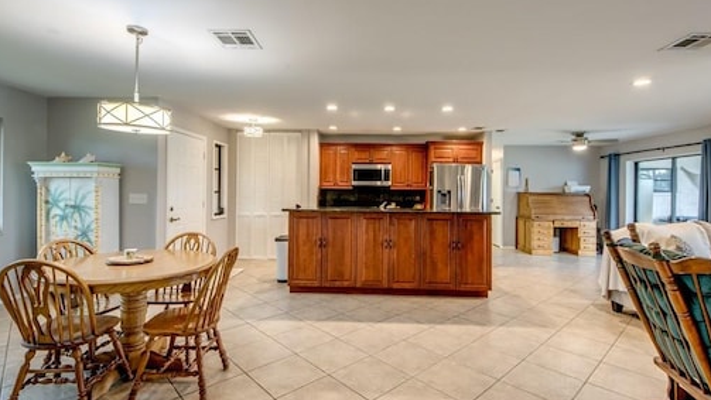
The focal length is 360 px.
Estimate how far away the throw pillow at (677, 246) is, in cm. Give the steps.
Edges: (665, 239), (693, 254)
Real span ≈ 31.8 cm
Span in pixels = √((693 - 665)² + (254 - 239)²) = 32 px
Depth = focal length · real span / span in pixels = 360 · 31.8 / 32 = 357.8 cm
